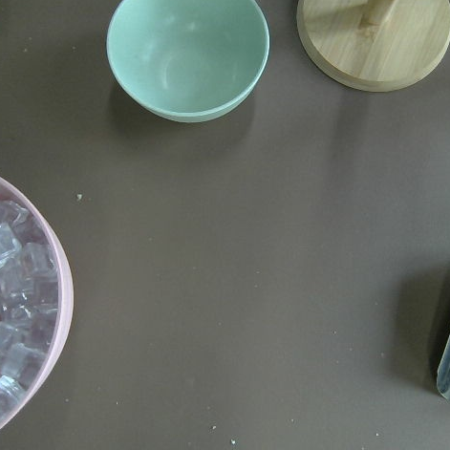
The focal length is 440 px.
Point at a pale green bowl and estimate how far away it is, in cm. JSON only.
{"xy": [187, 51], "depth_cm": 41.2}
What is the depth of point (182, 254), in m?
0.39
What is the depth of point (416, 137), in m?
0.41
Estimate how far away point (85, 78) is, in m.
0.42
